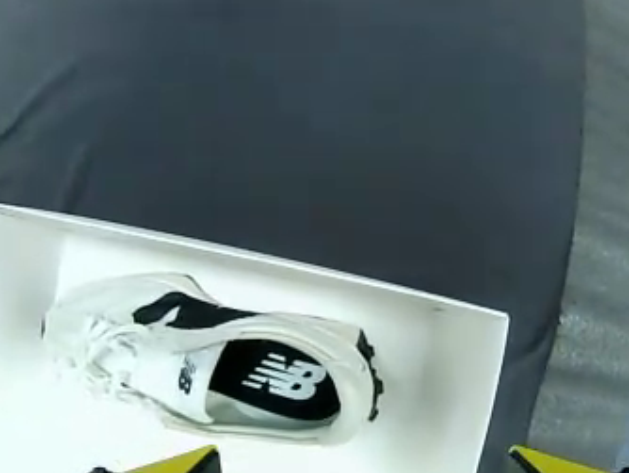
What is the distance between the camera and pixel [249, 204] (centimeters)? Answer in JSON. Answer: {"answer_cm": 34.5}
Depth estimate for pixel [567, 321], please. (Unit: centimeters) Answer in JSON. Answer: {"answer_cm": 31.1}
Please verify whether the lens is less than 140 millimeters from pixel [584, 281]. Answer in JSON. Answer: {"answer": false}
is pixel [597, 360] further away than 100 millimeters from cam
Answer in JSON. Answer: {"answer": true}
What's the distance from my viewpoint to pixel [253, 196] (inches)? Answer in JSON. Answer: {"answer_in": 13.6}
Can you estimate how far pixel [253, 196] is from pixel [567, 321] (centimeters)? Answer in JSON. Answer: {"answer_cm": 31.0}
